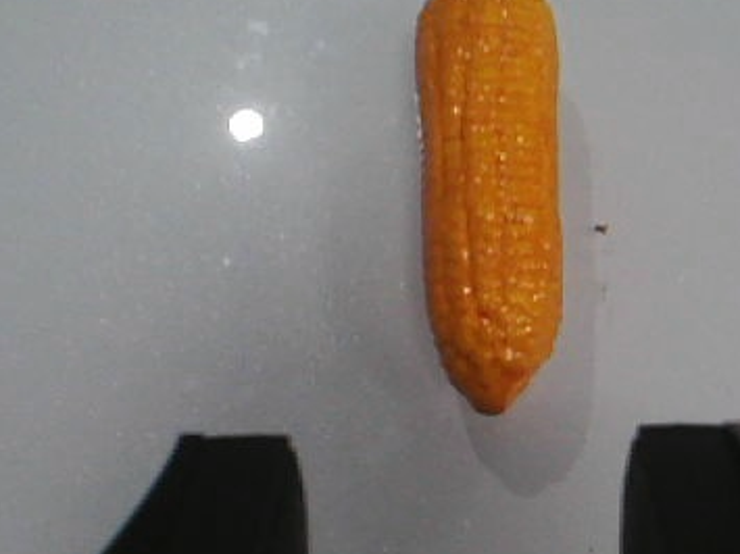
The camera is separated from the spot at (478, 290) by 26.4 centimeters.
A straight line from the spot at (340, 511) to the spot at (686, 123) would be 16.3 centimeters long.
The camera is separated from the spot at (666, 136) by 32.4 centimeters.
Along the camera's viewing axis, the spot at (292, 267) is 31.8 centimeters out.
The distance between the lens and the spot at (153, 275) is 32.1 centimeters.
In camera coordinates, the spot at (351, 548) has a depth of 28.5 centimeters.
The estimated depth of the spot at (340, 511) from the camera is 28.9 centimeters.
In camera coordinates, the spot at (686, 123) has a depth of 32.5 centimeters.
